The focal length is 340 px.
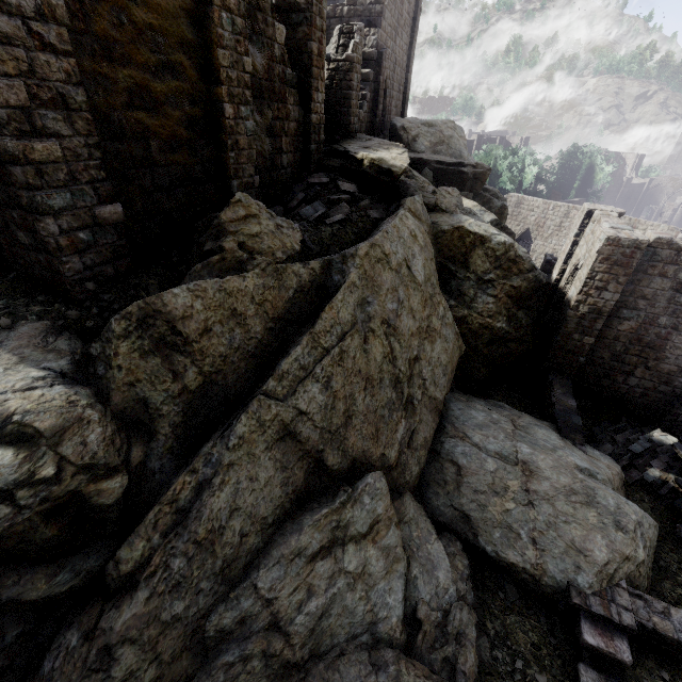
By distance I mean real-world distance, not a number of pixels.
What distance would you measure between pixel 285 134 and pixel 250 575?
12.3 meters

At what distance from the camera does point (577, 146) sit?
160 feet

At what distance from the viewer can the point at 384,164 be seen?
1304 cm

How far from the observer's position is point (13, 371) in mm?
4586

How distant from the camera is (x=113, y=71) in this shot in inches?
229

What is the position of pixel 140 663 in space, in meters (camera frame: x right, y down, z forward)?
(-2.41, 3.87, 4.09)

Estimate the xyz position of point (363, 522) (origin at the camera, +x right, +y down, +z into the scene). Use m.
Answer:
(0.46, 3.66, 6.87)

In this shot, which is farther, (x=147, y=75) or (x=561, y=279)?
(x=561, y=279)

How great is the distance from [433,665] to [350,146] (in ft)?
56.4

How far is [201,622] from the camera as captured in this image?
4.86 m

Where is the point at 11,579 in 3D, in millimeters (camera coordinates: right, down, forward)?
(-3816, 2756, 3945)

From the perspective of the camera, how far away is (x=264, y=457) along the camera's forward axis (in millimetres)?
5816

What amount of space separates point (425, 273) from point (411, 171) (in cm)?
875

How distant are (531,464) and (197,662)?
921 centimetres

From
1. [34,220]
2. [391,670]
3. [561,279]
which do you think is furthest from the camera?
[561,279]

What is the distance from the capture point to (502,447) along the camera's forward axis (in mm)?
10578

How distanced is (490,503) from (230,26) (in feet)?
44.1

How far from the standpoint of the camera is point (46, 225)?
517cm

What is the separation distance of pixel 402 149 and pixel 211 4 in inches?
394

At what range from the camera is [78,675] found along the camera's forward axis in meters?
3.74

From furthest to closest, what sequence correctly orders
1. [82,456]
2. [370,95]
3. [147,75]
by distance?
[370,95], [147,75], [82,456]

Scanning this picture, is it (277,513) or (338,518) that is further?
(338,518)

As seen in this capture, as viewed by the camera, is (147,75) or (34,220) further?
(147,75)
